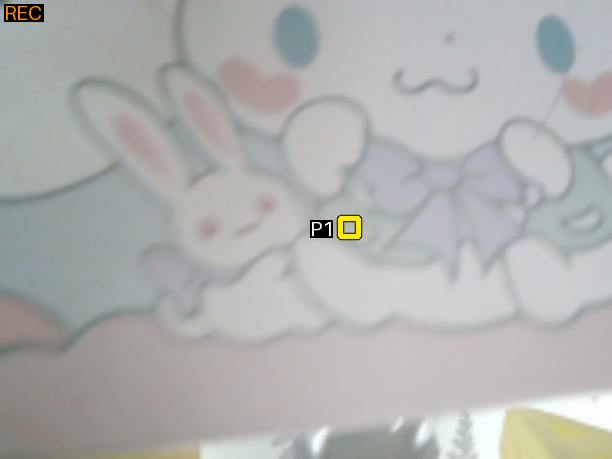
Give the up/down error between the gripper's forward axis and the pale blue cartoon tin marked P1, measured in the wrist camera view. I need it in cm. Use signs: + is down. -5.5
